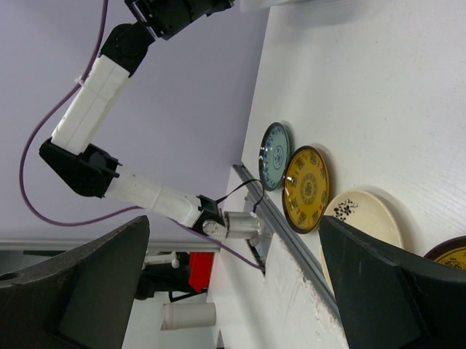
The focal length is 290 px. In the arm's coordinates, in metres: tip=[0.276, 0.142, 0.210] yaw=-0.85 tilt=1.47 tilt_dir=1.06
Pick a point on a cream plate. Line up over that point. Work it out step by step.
Cream plate: pixel (357, 207)
Where the gripper would land: right of the image
Error right in the image ~ -0.160 m
Error up in the image ~ 0.067 m
Image right, in the arm's axes = (cos(yaw), sin(yaw)) = (cos(-0.85), sin(-0.85)) = (0.660, -0.751)
Image up, in the arm's axes = (-sin(yaw), cos(yaw)) = (0.751, 0.660)
Move = error right * image right + error up * image up = -0.160 * (0.660, -0.751) + 0.067 * (0.751, 0.660) = (-0.055, 0.164) m
Target = tip + move = (0.276, 0.142) + (-0.055, 0.164) = (0.221, 0.306) m
Distance to move = sqrt((-0.055)**2 + 0.164**2) = 0.173 m
Lined up to begin with (within 0.02 m)? 0.173 >= 0.02, so no
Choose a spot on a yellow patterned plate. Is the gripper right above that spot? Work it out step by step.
Yellow patterned plate: pixel (304, 194)
Where the gripper would land: right of the image
Error right in the image ~ -0.284 m
Error up in the image ~ 0.124 m
Image right, in the arm's axes = (cos(yaw), sin(yaw)) = (cos(-0.85), sin(-0.85)) = (0.660, -0.751)
Image up, in the arm's axes = (-sin(yaw), cos(yaw)) = (0.751, 0.660)
Move = error right * image right + error up * image up = -0.284 * (0.660, -0.751) + 0.124 * (0.751, 0.660) = (-0.094, 0.295) m
Target = tip + move = (0.276, 0.142) + (-0.094, 0.295) = (0.182, 0.437) m
Distance to move = sqrt((-0.094)**2 + 0.295**2) = 0.310 m
Lined up (within 0.02 m)? 0.310 >= 0.02, so no
